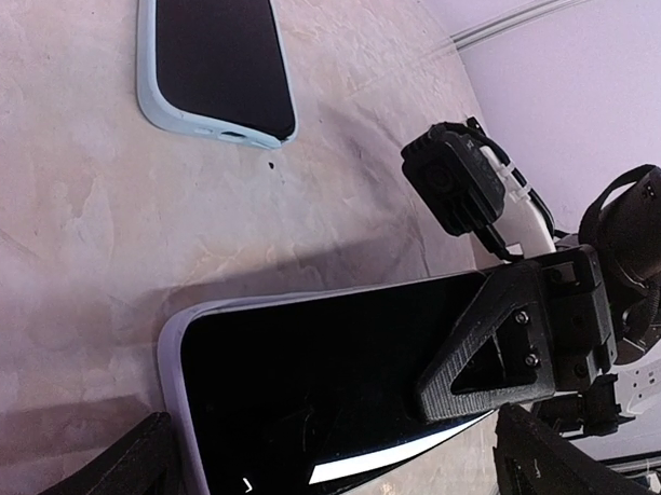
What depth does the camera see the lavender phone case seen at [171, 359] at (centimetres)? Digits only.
10
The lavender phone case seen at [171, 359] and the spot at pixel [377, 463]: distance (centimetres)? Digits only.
8
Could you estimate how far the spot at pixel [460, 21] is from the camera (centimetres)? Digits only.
71
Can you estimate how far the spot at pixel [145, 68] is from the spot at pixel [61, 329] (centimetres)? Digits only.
9
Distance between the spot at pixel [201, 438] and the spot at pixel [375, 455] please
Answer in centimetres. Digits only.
6
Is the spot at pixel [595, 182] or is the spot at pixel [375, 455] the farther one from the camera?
spot at pixel [595, 182]
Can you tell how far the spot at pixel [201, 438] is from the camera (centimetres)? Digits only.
9
